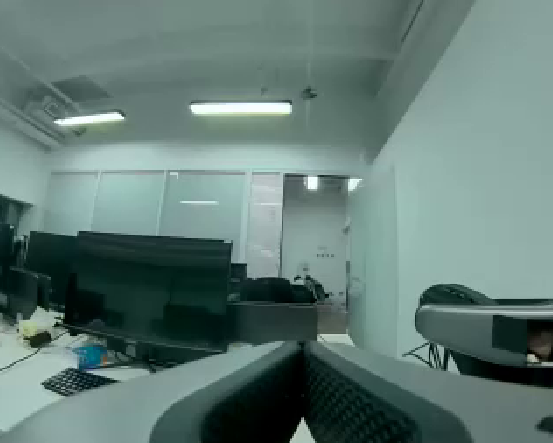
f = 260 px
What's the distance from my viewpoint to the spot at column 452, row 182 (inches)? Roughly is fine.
66 inches.
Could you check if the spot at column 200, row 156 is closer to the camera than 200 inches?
Yes.
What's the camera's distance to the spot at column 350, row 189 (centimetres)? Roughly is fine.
388 centimetres.
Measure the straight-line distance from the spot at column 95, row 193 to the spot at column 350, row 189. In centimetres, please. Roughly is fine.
435 centimetres.
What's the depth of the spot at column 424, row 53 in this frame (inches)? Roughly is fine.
96 inches.
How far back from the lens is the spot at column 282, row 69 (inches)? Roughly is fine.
145 inches.
